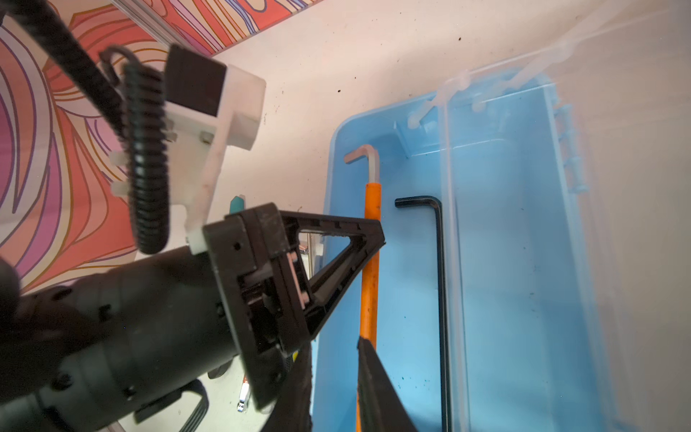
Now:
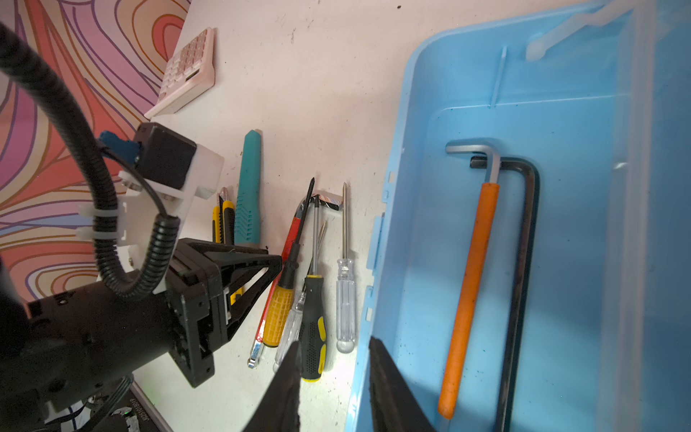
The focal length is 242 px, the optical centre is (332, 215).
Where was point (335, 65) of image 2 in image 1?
[297, 137]
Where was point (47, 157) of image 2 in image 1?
[67, 241]
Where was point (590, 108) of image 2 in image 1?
[474, 151]
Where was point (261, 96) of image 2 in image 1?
[242, 167]
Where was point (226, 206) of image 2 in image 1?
hidden
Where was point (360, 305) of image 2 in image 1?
hidden
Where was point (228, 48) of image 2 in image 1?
hidden
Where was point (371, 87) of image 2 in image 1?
[325, 152]
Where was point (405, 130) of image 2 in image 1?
[333, 187]
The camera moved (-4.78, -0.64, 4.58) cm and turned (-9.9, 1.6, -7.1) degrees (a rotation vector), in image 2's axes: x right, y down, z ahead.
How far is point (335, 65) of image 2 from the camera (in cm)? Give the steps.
Match in image 1: (297, 137)
Lens distortion: small, but non-square pixels can throw off triangulation
Depth ≈ 28.5 cm
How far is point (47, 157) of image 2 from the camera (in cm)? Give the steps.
Match in image 1: (67, 241)
Lens distortion: small
Without the rotation = (67, 241) rotated by (9.9, -1.6, 7.1) degrees = (51, 165)
Disparity in y = 165 - 157 = 8 px, too small to triangulate
Depth ≈ 41.3 cm
